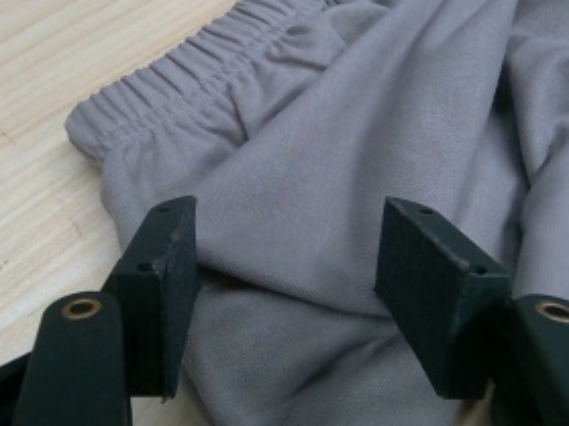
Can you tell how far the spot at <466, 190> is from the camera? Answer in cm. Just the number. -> 16.5
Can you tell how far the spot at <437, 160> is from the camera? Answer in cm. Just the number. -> 14.9
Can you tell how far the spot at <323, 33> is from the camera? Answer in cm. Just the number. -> 18.9
